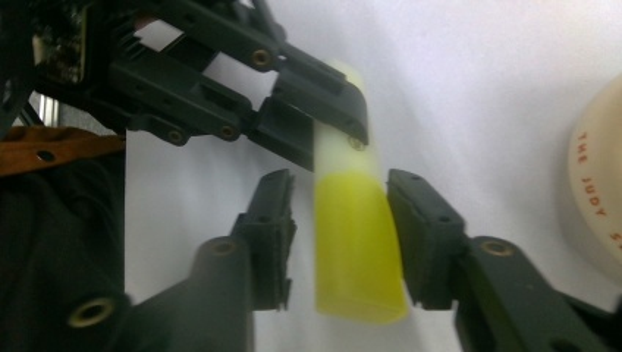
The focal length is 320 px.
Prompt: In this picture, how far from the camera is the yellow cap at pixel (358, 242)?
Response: About 7.9 centimeters

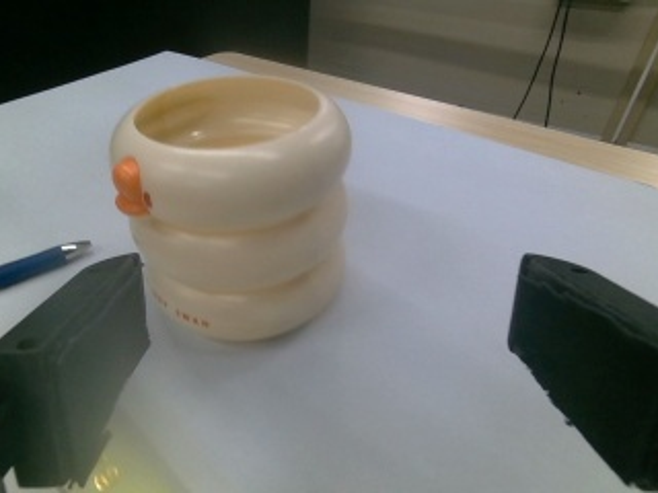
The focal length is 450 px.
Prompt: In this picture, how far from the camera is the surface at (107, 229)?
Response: About 27.6 centimeters

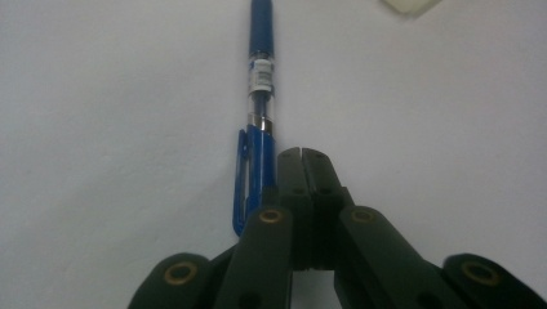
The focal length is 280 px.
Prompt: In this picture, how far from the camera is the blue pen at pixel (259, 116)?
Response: About 11.9 centimeters

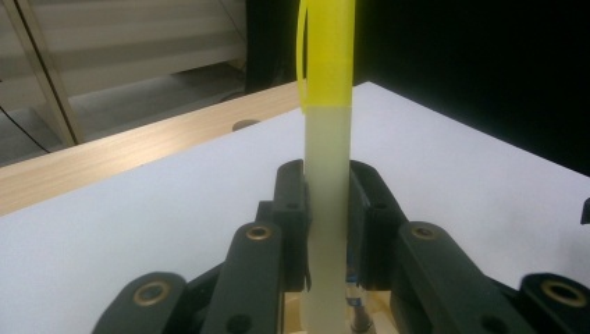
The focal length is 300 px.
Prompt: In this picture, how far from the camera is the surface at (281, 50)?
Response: About 146.6 centimeters

